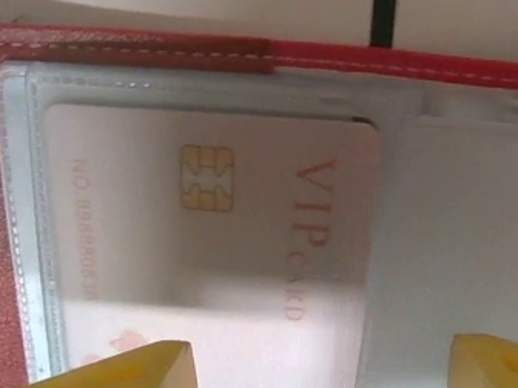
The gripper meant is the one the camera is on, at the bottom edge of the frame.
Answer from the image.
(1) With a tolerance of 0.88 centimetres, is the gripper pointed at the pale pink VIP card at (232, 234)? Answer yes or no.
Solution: no
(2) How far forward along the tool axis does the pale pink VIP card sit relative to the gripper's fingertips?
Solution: 2.1 centimetres
